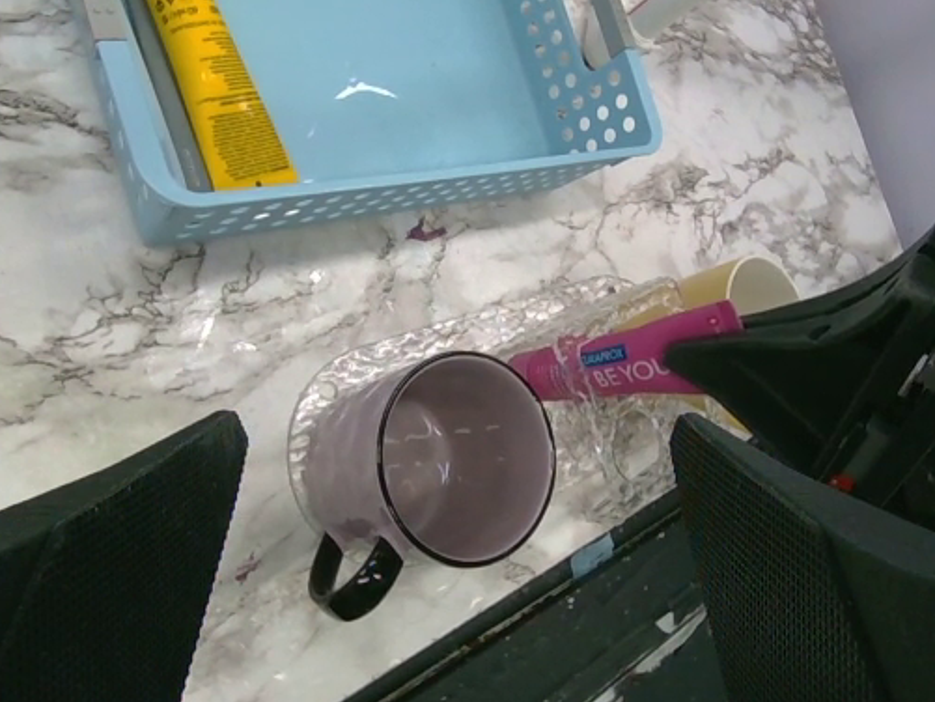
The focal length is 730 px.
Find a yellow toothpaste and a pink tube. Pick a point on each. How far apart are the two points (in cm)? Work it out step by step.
Yellow toothpaste: pixel (245, 155), depth ≈ 35.5 cm
Pink tube: pixel (622, 365), depth ≈ 34.8 cm
Difference in the image plane ≈ 20.9 cm
Depth difference = 35.5 − 34.8 = 0.7 cm
Total distance = √(difference in the image plane² + depth difference²) = √(20.9² + 0.7²) = 20.9 cm
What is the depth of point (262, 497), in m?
0.34
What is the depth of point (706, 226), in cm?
58.2
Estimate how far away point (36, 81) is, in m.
0.32
